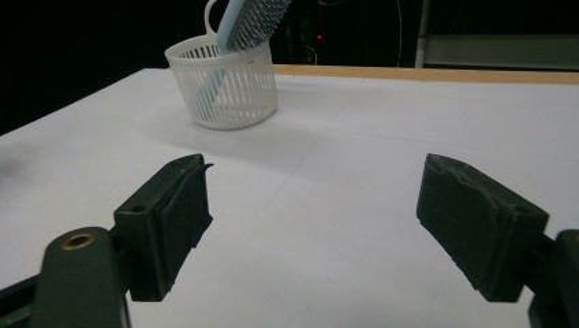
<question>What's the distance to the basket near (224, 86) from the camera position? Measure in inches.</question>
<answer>Roughly 13.1 in from the viewpoint.</answer>
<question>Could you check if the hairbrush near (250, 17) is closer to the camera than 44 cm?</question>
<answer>yes</answer>
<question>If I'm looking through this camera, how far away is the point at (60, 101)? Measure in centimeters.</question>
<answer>About 111.0 cm.</answer>
